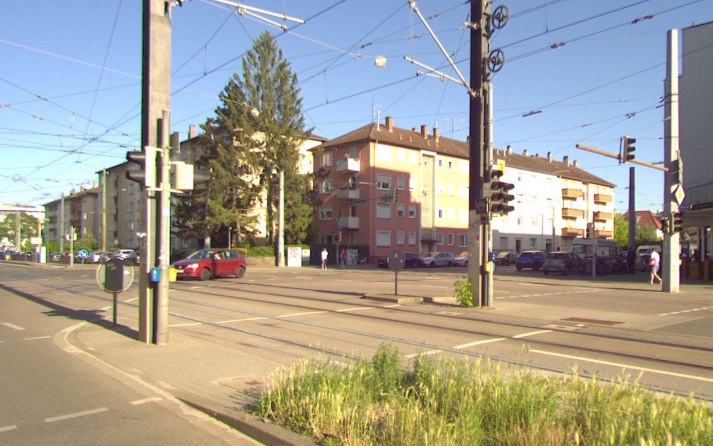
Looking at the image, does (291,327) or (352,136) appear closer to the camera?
(291,327)

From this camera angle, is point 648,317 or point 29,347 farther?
point 648,317

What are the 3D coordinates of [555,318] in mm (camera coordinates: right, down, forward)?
(4374, 2035, 11822)

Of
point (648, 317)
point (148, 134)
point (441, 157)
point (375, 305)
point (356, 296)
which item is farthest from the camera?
point (441, 157)

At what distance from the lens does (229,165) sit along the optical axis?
160ft

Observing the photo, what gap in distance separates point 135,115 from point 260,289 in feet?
43.3

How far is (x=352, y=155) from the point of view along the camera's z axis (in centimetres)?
5667

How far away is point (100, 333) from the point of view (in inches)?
402

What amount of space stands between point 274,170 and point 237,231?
21.1 feet

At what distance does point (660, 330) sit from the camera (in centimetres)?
960

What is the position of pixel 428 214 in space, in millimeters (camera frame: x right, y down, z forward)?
(7846, -890, 60210)

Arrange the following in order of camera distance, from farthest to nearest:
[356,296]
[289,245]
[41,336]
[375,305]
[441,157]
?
[441,157]
[289,245]
[356,296]
[375,305]
[41,336]

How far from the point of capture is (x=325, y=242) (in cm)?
5751

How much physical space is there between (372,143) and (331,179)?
6.52 metres

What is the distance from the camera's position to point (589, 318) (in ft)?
38.6

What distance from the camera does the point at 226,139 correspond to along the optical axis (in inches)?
2104

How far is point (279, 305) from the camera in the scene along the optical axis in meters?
15.5

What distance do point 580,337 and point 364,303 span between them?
7421 millimetres

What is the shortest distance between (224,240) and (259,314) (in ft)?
158

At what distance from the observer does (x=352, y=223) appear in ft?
181

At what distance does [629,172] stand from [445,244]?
26.0 metres

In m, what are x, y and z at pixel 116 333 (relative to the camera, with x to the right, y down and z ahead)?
(-4.11, 1.87, 10.12)
